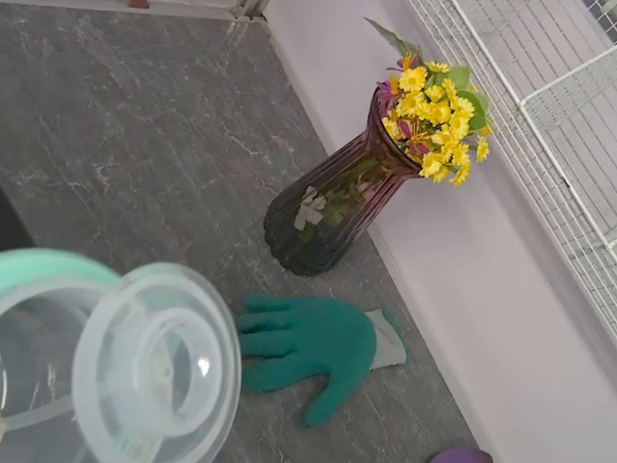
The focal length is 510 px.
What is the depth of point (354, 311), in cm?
60.1
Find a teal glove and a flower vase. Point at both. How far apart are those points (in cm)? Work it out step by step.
Teal glove: at (305, 338), depth ≈ 54.4 cm
Flower vase: at (320, 214), depth ≈ 53.6 cm
Offset across the image ≈ 12.3 cm
Depth offset = 54.4 − 53.6 = 0.8 cm
Total distance = √(offset across the image² + depth offset²) = √(12.3² + 0.8²) = 12.3 cm
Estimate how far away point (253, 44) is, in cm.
75.8
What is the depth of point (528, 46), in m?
0.542
